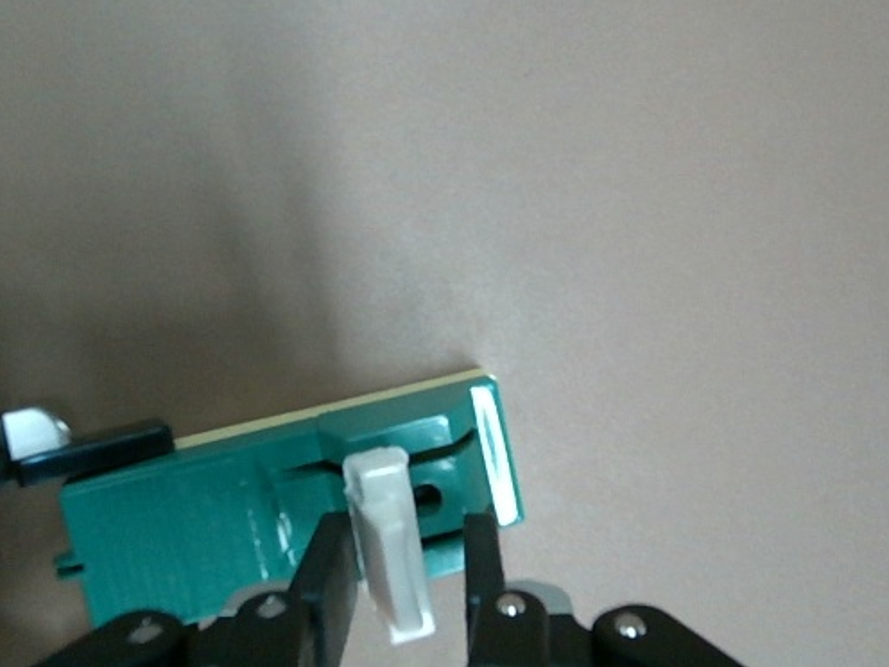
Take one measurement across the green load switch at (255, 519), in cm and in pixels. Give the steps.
Real size ≈ 12.2 cm
Opposite edges: (58, 565), (511, 460)
Size in the image = √((511 − 58)² + (565 − 460)²) = 465 px
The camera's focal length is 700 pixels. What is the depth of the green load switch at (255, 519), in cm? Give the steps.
Depth = focal length × real size / size in the image = 700 × 12.2 / 465 = 18.4 cm
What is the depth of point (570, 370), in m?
0.23
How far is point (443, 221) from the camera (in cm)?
21.9
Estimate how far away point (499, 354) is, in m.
0.22
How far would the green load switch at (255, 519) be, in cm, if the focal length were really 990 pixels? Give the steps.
Depth = focal length × real size / size in the image = 990 × 12.2 / 465 = 26.0 cm
